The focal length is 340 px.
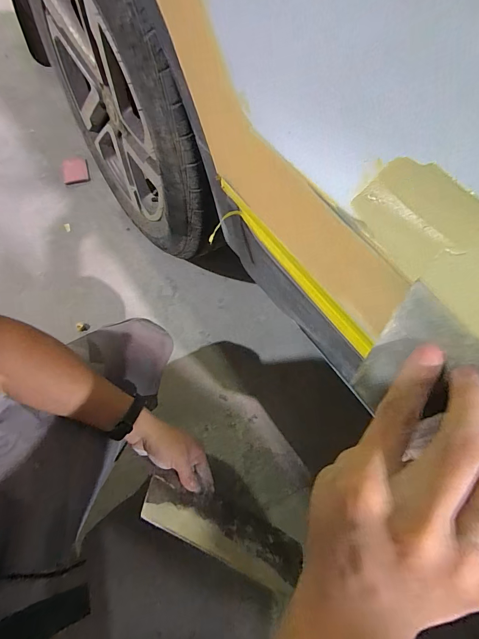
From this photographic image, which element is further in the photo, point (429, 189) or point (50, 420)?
point (50, 420)

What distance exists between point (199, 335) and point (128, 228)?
368mm

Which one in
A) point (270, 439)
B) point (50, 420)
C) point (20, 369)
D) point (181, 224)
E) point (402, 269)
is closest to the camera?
point (402, 269)

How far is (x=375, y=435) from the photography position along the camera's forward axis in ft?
0.593

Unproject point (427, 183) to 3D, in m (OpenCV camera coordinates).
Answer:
(0.105, -0.076, 0.187)

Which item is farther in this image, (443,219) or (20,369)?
(20,369)

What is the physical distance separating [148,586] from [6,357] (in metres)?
0.509

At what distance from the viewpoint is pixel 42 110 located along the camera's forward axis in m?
1.000

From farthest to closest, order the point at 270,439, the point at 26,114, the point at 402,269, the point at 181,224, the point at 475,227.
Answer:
the point at 26,114
the point at 270,439
the point at 181,224
the point at 402,269
the point at 475,227

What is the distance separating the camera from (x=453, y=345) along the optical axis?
0.648 ft

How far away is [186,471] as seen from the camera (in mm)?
482

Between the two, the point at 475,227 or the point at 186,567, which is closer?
the point at 475,227

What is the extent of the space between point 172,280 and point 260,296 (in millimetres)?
232

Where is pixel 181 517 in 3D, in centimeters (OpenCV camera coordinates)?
(-7.8, 26.0, 45.9)

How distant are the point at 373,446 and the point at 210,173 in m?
0.352

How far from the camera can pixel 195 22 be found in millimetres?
346

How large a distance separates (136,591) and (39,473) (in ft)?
1.190

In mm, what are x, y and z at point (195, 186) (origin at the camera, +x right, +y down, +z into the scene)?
(-70, -209, 514)

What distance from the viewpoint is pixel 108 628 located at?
606mm

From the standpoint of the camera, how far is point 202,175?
497 millimetres

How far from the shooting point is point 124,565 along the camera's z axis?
2.135 ft

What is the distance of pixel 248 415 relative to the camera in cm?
76.1

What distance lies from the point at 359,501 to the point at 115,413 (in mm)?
373
